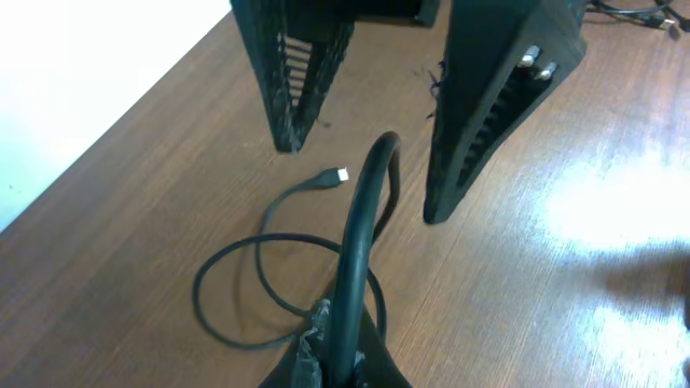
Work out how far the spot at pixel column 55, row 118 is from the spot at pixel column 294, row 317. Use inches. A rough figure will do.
15 inches

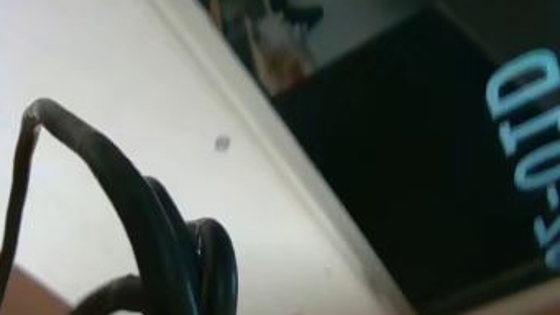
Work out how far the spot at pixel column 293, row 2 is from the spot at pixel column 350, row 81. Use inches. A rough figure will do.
5 inches

